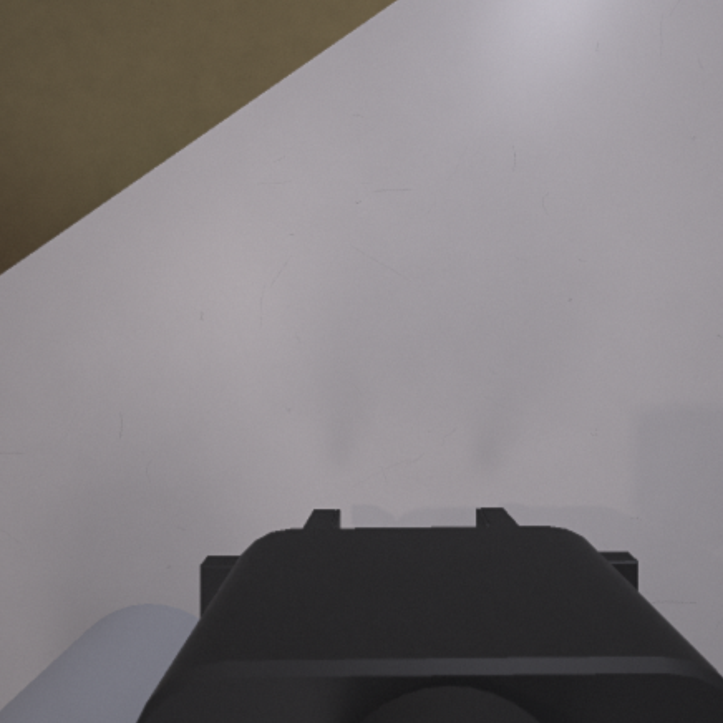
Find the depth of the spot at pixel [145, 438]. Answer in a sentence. The camera depth at the spot at pixel [145, 438] is 20.0 centimeters.
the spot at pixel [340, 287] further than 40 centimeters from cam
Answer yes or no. No.
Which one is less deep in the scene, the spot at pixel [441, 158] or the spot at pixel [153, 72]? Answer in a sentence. When the spot at pixel [441, 158] and the spot at pixel [153, 72] are compared by distance to the camera, the closer is the spot at pixel [441, 158].
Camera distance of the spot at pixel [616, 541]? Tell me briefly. The depth of the spot at pixel [616, 541] is 18.0 centimeters.
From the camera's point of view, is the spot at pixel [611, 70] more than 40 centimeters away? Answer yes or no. No.
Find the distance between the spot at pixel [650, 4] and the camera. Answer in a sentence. The camera sees the spot at pixel [650, 4] at a depth of 16.3 centimeters.
